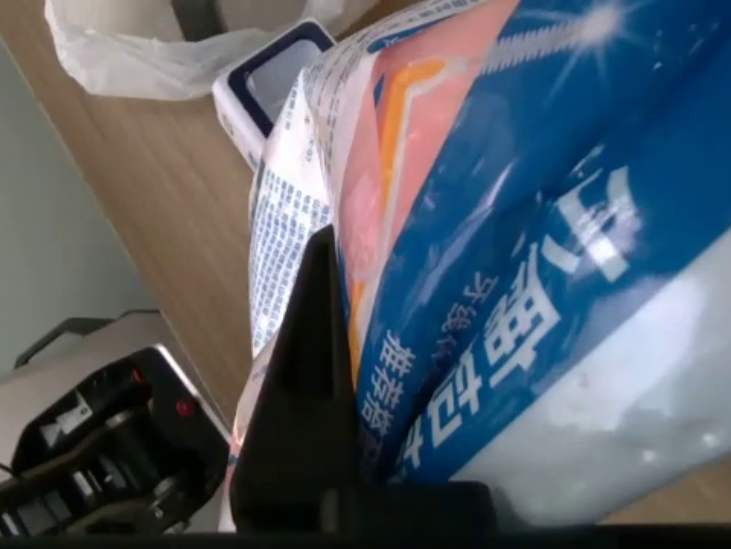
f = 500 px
Query: Estimate the camera's range to the surface at (259, 101). Report lengths in inches. A rough figure will do. Return JSON.
Result: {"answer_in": 15}
Query: Give the depth of the surface at (99, 185) relative to the camera. Report lengths in inches. A rough figure will do. Return JSON.
Result: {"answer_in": 17}
Query: please estimate depth for the surface at (658, 513)
Report lengths in inches. A rough figure will do. Return JSON.
Result: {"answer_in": 15}
Query: Find the distance between the surface at (119, 26) and the camera. Report lengths in inches. A rough figure will do. Return JSON.
Result: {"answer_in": 15}
Query: What's the camera's distance to the surface at (157, 418) in inches? A rough figure will do. Return JSON.
Result: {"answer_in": 34}
Query: Of the two, the surface at (34, 479) and the surface at (183, 153), which is closest to the camera? Return JSON.
Result: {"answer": "surface at (183, 153)"}
